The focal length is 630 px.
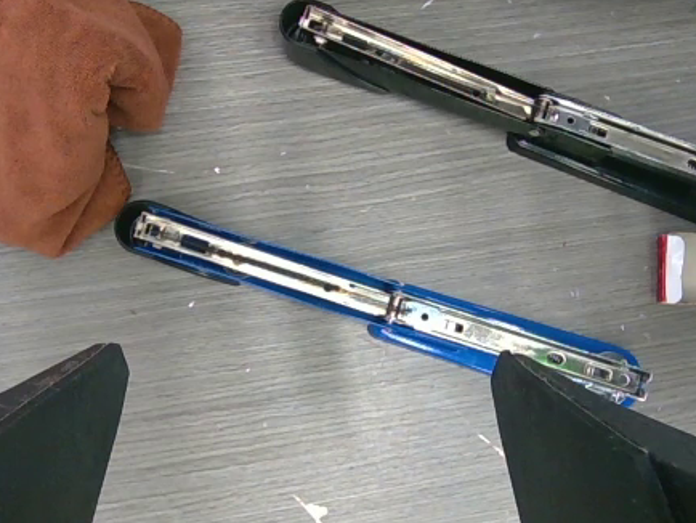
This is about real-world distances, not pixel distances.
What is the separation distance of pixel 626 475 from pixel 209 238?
25.5 cm

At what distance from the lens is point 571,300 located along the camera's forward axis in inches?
13.95

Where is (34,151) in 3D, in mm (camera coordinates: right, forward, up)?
(-133, 261, 47)

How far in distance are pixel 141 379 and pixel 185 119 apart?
140mm

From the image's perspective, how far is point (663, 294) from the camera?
0.353 meters

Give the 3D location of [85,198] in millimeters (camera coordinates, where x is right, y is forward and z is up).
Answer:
(-122, 287, 29)

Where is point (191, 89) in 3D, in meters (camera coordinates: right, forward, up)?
(-0.084, 0.339, 0.093)

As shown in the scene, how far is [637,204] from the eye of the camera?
0.365 metres

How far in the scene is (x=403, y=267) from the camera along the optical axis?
0.344 m

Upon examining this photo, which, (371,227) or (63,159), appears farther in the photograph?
(371,227)

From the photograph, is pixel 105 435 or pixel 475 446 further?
pixel 475 446

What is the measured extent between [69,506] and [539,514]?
8.9cm

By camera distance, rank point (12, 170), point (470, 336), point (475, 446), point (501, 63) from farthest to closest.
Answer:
point (501, 63) → point (475, 446) → point (470, 336) → point (12, 170)

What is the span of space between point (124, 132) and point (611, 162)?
0.263 metres

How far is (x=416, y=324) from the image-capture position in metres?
0.315

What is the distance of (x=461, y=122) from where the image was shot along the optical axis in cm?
35.6

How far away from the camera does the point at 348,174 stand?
0.345m

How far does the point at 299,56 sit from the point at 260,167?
0.065m

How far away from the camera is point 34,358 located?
314 mm

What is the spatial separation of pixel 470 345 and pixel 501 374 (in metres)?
0.173

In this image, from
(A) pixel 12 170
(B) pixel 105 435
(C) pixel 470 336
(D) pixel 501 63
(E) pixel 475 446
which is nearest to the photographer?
(B) pixel 105 435

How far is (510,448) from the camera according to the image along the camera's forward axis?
0.452ft

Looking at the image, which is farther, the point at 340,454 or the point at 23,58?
the point at 340,454
